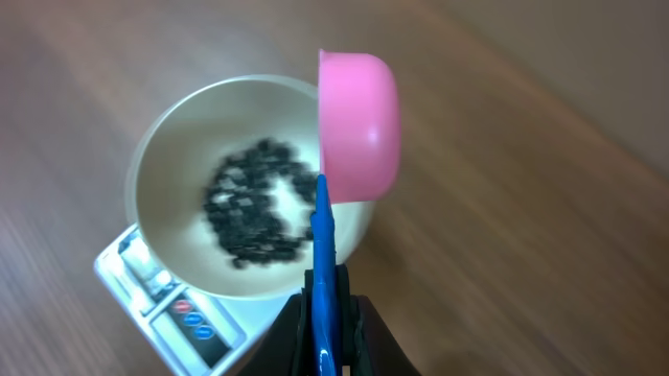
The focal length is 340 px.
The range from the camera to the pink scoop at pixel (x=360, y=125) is 135 mm.
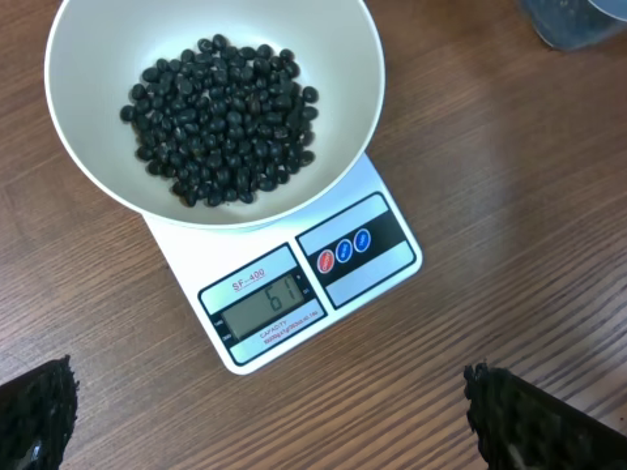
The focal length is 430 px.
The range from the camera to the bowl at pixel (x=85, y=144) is 208 mm.
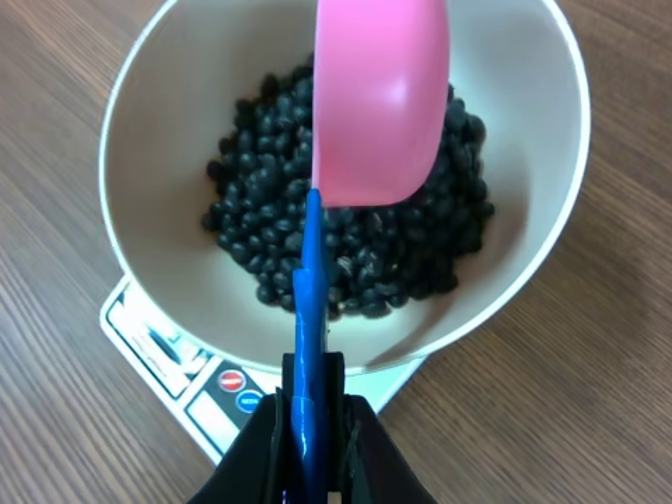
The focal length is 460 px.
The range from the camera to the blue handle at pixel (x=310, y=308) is 91 mm.
